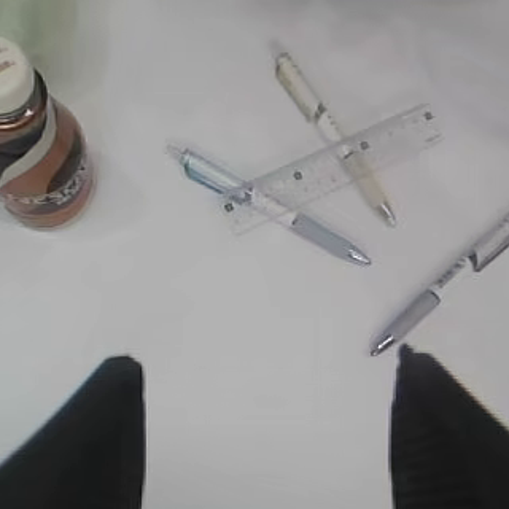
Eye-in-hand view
Input: Determine whether the grey pen located at <506, 231> is within 60 cm of the end-effector fingertips. Write 1 for yes and 0 for no.
Output: 1
Input: Measure the gap from the fingertips to the ruler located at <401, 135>. Report lengths in centimetres.
Output: Around 42.6 cm, I'd say.
